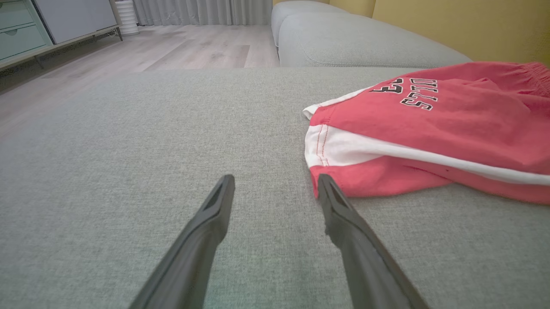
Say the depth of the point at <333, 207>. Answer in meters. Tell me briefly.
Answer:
Seen from the camera, the point at <333, 207> lies at a depth of 0.082 meters.
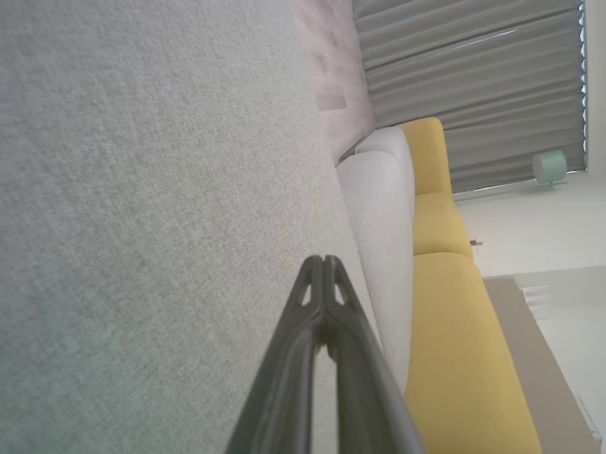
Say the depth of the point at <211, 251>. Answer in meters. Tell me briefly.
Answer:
Seen from the camera, the point at <211, 251> lies at a depth of 0.167 meters.
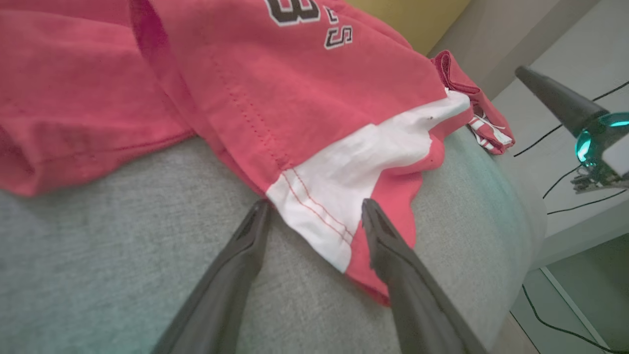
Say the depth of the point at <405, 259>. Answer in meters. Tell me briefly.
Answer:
Seen from the camera, the point at <405, 259> lies at a depth of 0.075 meters.
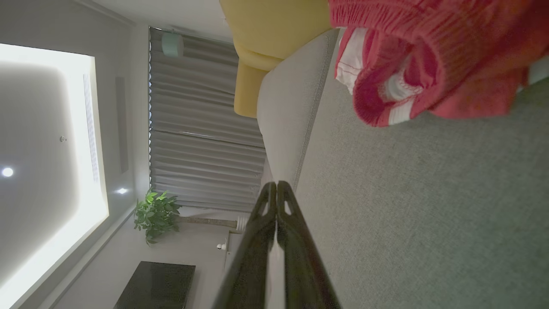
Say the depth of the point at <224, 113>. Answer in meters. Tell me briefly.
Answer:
Seen from the camera, the point at <224, 113> lies at a depth of 3.578 meters.
